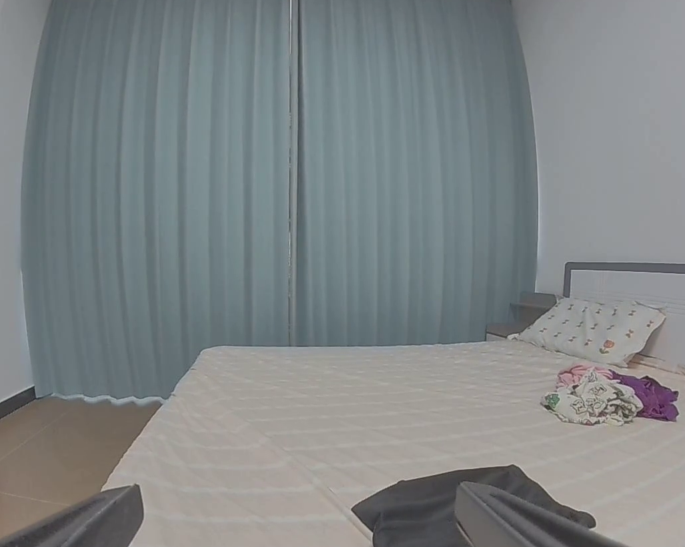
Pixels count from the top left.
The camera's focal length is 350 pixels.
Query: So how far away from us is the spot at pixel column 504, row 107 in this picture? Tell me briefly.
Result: 7.2 ft from the camera.
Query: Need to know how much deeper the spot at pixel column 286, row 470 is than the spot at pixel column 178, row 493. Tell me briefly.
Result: About 0.3 ft further away.
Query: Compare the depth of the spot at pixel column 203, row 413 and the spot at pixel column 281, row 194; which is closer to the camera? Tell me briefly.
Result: The spot at pixel column 203, row 413, by the look of it.
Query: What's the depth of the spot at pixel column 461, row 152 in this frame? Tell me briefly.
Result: It's about 7.0 ft away.
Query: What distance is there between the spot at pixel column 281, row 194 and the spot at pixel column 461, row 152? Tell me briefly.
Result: They're about 3.8 ft apart.
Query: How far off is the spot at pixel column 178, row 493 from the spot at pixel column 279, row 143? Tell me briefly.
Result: It comes to 6.0 ft.
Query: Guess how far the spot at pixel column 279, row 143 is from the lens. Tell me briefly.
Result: 6.3 ft.
